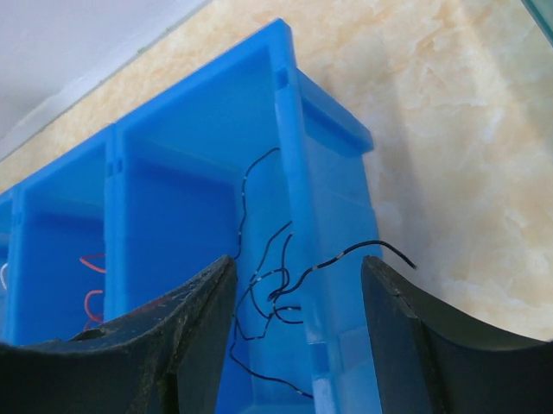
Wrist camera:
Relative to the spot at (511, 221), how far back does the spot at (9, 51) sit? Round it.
Along the optical axis, the spot at (9, 51) is offset behind the spot at (511, 221) by 32 cm.

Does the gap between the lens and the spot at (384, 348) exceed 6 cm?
yep

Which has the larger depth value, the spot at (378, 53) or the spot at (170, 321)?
Comparing the spot at (170, 321) and the spot at (378, 53), the more distant object is the spot at (378, 53).

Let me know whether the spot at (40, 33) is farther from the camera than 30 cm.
yep

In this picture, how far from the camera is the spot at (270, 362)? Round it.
The estimated depth of the spot at (270, 362) from the camera is 30 cm.

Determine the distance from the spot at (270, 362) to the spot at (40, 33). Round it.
The spot at (270, 362) and the spot at (40, 33) sit about 50 cm from each other.

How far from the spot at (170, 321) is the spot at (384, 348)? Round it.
Taking depth into account, the spot at (384, 348) and the spot at (170, 321) are 6 cm apart.

